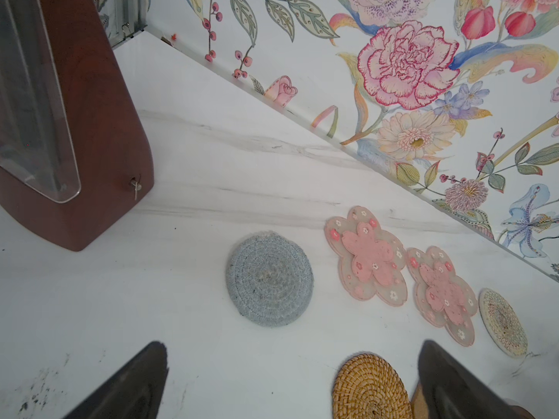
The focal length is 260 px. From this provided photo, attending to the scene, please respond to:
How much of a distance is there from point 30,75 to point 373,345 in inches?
15.14

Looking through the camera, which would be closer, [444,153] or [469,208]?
[444,153]

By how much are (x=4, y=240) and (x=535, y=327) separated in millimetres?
787

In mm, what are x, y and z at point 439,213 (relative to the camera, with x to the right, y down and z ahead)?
(339, 8, 534)

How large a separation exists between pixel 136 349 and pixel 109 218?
0.12 m

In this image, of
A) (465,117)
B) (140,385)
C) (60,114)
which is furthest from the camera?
(465,117)

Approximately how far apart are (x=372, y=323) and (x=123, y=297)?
0.29 metres

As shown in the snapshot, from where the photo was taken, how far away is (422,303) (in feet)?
1.26

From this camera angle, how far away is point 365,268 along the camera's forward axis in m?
0.38

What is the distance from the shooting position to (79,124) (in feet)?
0.60

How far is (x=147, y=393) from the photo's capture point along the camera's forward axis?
0.09 m

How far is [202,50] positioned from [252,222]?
1.119 ft

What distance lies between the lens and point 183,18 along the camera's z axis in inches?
18.05

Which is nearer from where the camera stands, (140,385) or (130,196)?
(140,385)

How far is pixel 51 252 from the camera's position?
0.800 feet

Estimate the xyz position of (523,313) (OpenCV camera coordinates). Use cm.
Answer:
(47.4, 19.0, 48.1)

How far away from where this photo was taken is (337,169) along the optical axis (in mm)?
466

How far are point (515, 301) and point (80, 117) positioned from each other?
27.86 inches

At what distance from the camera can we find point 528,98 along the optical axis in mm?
406

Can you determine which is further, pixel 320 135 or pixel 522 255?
pixel 522 255

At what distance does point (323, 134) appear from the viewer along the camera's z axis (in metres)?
0.54

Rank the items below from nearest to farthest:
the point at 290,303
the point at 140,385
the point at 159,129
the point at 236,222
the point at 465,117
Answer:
the point at 140,385
the point at 290,303
the point at 236,222
the point at 159,129
the point at 465,117

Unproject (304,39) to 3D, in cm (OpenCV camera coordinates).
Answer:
(4.3, -26.4, 43.3)
